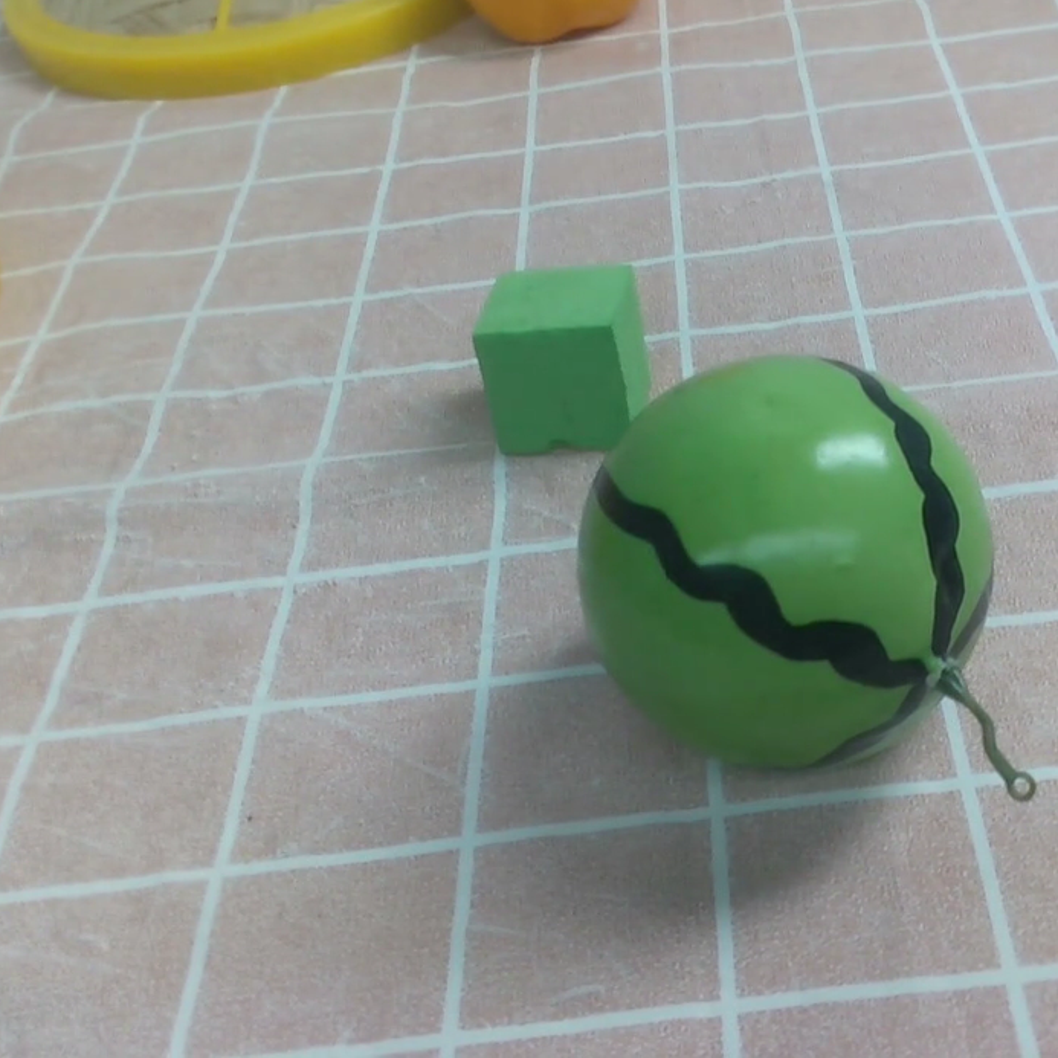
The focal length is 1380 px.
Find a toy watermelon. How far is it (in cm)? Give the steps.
Pixel: (788, 562)
Edges: (751, 359), (820, 765)
Size in pixels = √((820 − 751)² + (765 − 359)²) = 412 px
Real size ≈ 7.3 cm
Depth = focal length × real size / size in pixels = 1380 × 7.3 / 412 = 24.5 cm
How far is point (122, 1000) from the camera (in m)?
0.251
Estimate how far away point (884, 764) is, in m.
0.270
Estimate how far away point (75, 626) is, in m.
0.324
